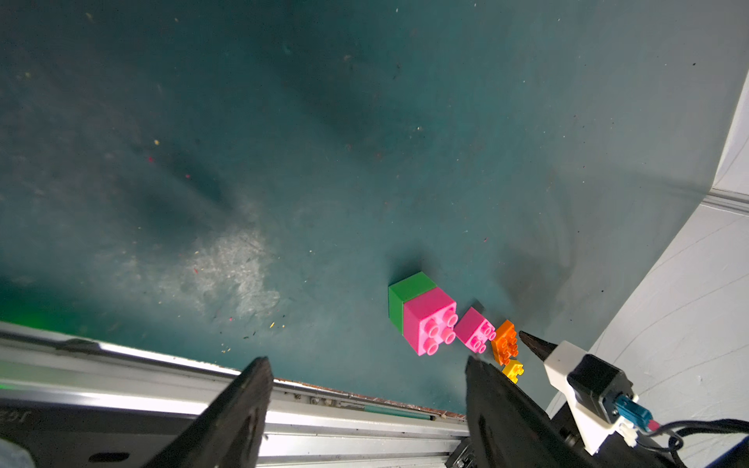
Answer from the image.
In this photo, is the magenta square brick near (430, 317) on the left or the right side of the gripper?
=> Right.
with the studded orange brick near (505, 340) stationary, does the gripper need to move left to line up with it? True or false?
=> False.
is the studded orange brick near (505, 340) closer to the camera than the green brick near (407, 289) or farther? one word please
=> Farther.
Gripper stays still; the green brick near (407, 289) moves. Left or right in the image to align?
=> Left.
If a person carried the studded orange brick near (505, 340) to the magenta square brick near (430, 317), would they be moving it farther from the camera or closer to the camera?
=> Closer.
